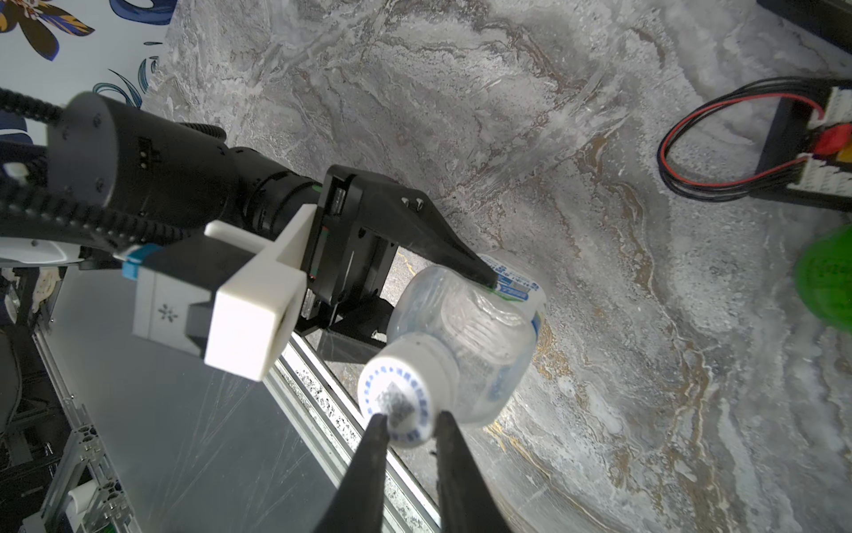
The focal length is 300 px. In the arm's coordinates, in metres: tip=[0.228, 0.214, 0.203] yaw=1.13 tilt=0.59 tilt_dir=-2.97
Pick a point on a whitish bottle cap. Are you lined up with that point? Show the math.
Whitish bottle cap: at (406, 387)
Spot straight below the gripper: (414, 431)
Offset right in the image ≈ -0.001 m
Offset up in the image ≈ 0.015 m
Image right, in the arm's axes = (cos(yaw), sin(yaw)) = (cos(1.13), sin(1.13)) = (0.427, 0.904)
Image up, in the arm's axes = (-sin(yaw), cos(yaw)) = (-0.904, 0.427)
Move = offset right × image right + offset up × image up = -0.001 × (0.427, 0.904) + 0.015 × (-0.904, 0.427) = (-0.014, 0.006) m
Target = tip + move = (0.228, 0.214) + (-0.014, 0.006) = (0.214, 0.220) m
Distance to move = √((-0.014)² + 0.006²) = 0.015 m
Lined up (within 0.02 m)? 0.015 < 0.02, so yes
